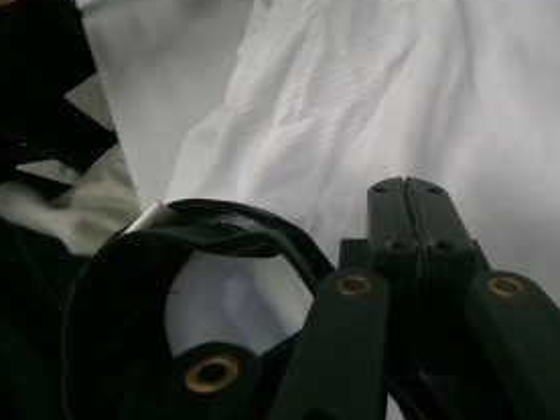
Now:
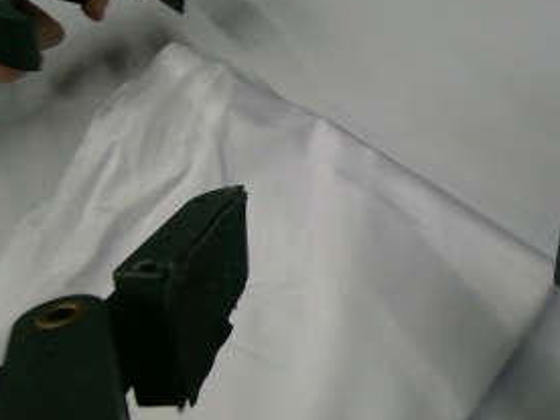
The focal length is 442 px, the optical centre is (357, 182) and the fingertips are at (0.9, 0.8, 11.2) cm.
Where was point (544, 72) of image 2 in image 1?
out of view
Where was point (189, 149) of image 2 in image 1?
[414, 13]
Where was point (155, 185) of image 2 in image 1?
[375, 71]
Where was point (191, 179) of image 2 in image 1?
[423, 52]
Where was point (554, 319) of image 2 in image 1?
out of view
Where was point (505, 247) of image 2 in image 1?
out of view
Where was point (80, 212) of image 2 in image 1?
[269, 111]
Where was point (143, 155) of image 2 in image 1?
[353, 31]
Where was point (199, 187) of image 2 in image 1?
[436, 59]
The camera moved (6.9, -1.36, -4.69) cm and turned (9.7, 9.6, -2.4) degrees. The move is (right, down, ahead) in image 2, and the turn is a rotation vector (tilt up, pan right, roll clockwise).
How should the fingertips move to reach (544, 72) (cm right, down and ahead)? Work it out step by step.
Same point in image 1: out of view, so can't triangulate
Depth ≈ 17.8 cm
Right of the camera = (x − centre x) × depth ÷ focal length = (544 − 357) × 17.8 ÷ 442 = 7.5 cm
Down from the camera = (y − centre y) × depth ÷ focal length = (72 − 182) × 17.8 ÷ 442 = -4.4 cm
From the fingertips = (right, down, depth) − fingertips = (7.5, -4.4, 17.8) − (0.9, 0.8, 11.2) = (6.6, -5.2, 6.6) cm
Would closing now pinch that exact spot? no
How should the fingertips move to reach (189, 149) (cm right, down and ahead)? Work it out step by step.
Same point in image 1: (414, 13)
Lens distortion: small
Corrected for the turn = (414, 13) rotated by (-9.7, -9.6, 2.4) degrees = (344, 96)
Shift in x = 344 − 189 = 155 px
Pixels from centre = 344 − 357 = -13 px
Depth = (focal length × move right − pixels from centre × move ahead) ÷ shift = (442 × 6.9 − (-13) × (-4.69)) ÷ 155 = (3049.8 − 60.97) ÷ 155 = 2988.83 ÷ 155 = 19.3 cm
Right of the camera = (x − centre x) × depth ÷ focal length = (189 − 357) × 19.3 ÷ 442 = -7.3 cm
Down from the camera = (y − centre y) × depth ÷ focal length = (149 − 182) × 19.3 ÷ 442 = -1.4 cm
From the fingertips = (right, down, depth) − fingertips = (-7.3, -1.4, 19.3) − (0.9, 0.8, 11.2) = (-8.2, -2.2, 8.1) cm
Would closing now pinch that exact spot? no
